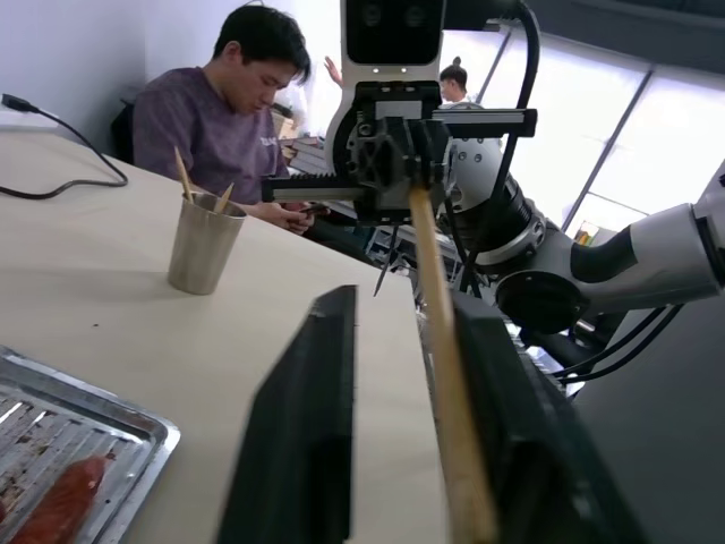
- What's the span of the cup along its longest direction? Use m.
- around 0.101 m
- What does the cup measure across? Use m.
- around 0.051 m
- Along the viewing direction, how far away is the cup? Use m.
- around 0.416 m
